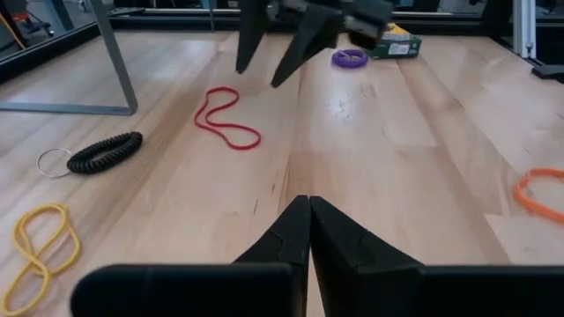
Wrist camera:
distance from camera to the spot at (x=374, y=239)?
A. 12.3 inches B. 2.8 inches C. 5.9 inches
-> B. 2.8 inches
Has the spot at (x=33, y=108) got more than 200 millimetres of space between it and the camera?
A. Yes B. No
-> A. Yes
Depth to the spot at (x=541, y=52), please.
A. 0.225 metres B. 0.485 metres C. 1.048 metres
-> B. 0.485 metres
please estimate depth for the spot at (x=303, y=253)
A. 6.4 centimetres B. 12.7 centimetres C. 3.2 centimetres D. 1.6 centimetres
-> A. 6.4 centimetres
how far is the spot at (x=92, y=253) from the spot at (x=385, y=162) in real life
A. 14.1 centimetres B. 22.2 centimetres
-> B. 22.2 centimetres
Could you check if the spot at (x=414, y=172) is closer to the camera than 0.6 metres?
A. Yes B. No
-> A. Yes
